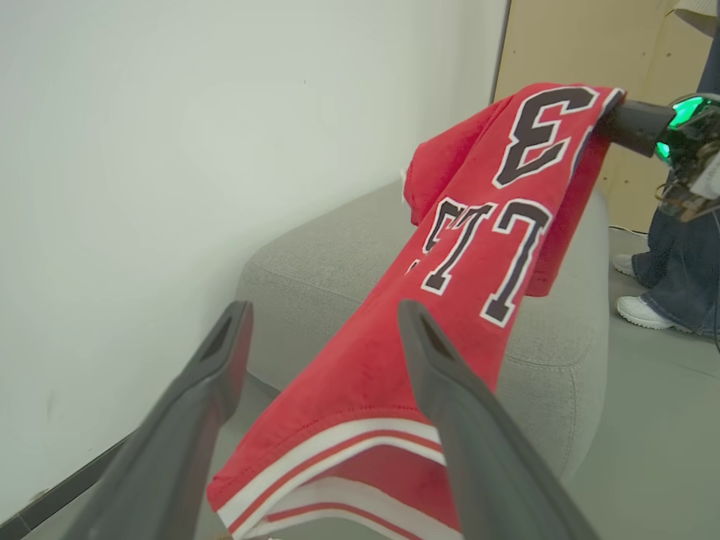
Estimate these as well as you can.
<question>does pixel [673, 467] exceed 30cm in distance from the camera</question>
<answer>yes</answer>
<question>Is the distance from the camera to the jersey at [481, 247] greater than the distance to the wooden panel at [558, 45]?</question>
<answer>no</answer>
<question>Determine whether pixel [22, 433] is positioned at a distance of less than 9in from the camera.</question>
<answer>no</answer>
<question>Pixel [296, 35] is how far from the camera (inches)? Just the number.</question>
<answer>25.6</answer>
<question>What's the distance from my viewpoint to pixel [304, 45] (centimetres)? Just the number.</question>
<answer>67.3</answer>
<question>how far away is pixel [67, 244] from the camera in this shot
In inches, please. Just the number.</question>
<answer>17.0</answer>
